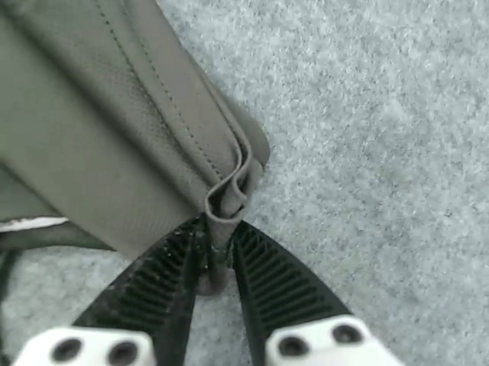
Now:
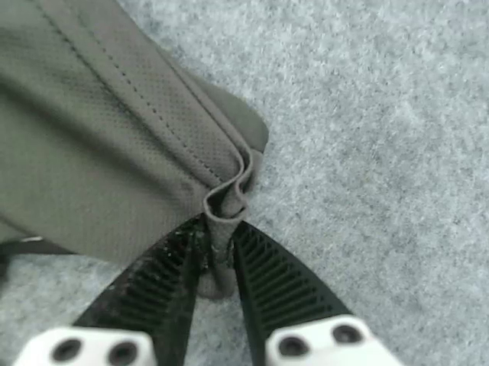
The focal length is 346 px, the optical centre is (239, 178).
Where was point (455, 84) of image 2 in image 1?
[443, 80]
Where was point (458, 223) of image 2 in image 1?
[449, 215]
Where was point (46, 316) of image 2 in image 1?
[53, 313]
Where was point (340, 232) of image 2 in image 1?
[334, 227]
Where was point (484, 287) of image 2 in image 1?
[478, 278]
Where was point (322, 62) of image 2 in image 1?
[311, 64]
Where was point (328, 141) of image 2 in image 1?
[319, 139]
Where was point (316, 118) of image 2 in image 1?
[307, 118]
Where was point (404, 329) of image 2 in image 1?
[400, 321]
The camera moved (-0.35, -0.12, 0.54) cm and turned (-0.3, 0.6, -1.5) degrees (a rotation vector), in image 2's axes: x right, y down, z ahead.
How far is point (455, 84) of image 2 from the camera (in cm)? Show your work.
Same point in image 1: (443, 80)
Lens distortion: small
Without the rotation = (443, 80) rotated by (0.3, -0.6, 1.5) degrees = (441, 84)
Disparity in x = 441 - 455 = -14 px
Pixels from centre = 441 - 239 = 202 px
Depth = (focal length × move right - pixels from centre × move ahead) / disparity = (346 × (-0.35) - 202 × 0.54) / (-14) = (-121.1 - 109.08) / (-14) = -230.18 / (-14) = 16.4 cm
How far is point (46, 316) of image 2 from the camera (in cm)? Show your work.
Same point in image 1: (53, 313)
Lens distortion: small
Without the rotation = (53, 313) rotated by (0.3, -0.6, 1.5) degrees = (45, 307)
Disparity in y = 307 - 316 = -9 px, too small to triangulate
Estimated depth ≈ 11.5 cm
